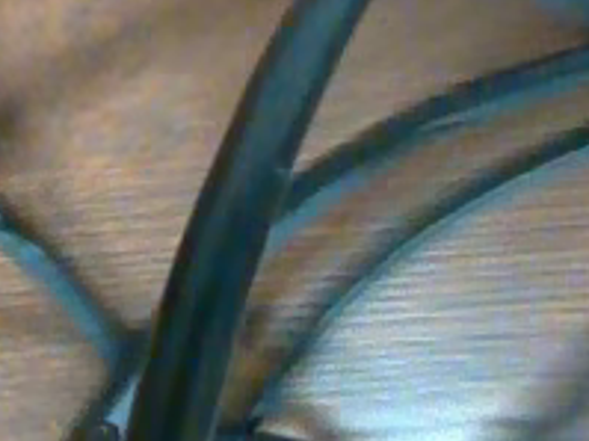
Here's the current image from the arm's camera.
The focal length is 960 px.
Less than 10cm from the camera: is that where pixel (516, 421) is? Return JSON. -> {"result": false}
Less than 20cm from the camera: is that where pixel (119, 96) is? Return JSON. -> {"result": true}
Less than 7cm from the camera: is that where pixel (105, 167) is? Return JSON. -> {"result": false}
